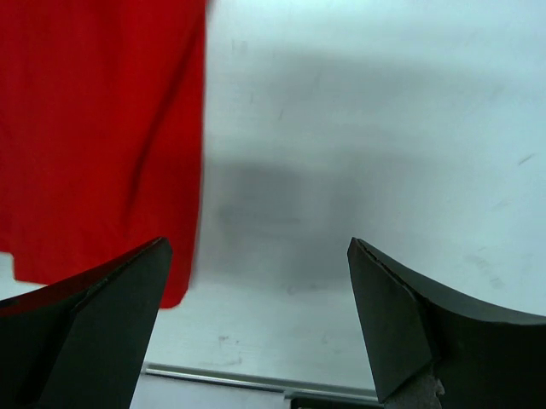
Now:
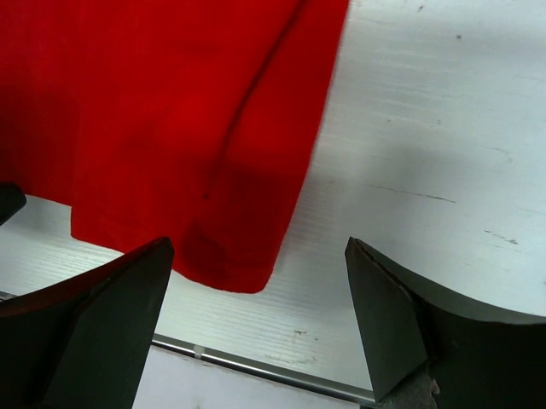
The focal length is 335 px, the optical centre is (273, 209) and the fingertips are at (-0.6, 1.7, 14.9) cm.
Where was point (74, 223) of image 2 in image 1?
[16, 267]
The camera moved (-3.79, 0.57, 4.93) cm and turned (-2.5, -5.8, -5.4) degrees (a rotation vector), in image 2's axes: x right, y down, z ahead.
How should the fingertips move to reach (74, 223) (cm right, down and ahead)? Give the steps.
Same point in image 1: (16, 267)
Lens distortion: small, but there's too little parallax to triangulate reliably
Depth by eye ≈ 17.7 cm
Right of the camera = (x − centre x) × depth ÷ focal length = (74 − 273) × 17.7 ÷ 335 = -10.5 cm
Down from the camera = (y − centre y) × depth ÷ focal length = (223 − 209) × 17.7 ÷ 335 = 0.7 cm
Offset = (right, down, depth) − fingertips = (-10.5, 0.7, 17.7) − (-0.6, 1.7, 14.9) = (-9.9, -1.0, 2.8) cm
Between the fingers? no
